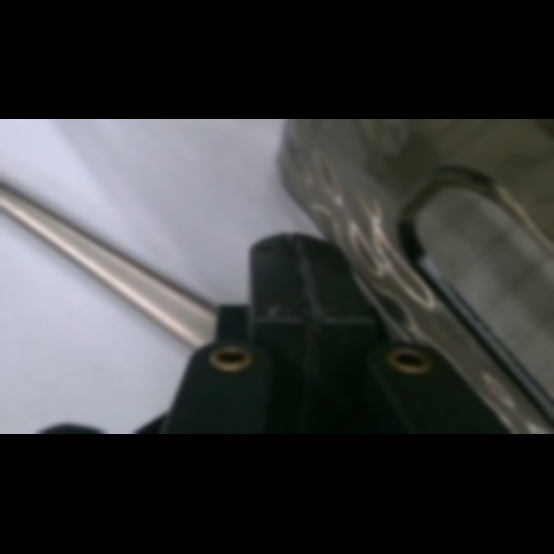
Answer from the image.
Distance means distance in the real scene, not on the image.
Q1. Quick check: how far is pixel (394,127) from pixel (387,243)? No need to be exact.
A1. Straight line: 30 mm.

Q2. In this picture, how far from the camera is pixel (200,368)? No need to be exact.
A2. The camera is 66 mm from pixel (200,368).

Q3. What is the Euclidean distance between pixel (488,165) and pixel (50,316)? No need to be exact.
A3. It comes to 95 mm.

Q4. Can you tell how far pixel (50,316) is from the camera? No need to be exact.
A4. Looks like 114 mm.

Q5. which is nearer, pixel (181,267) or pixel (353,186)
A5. The nearer one is pixel (353,186).

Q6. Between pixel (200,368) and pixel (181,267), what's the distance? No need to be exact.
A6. ~58 mm

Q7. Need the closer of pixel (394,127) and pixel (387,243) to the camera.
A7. Pixel (394,127) is nearer the lens.

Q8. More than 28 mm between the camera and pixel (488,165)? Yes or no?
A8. yes

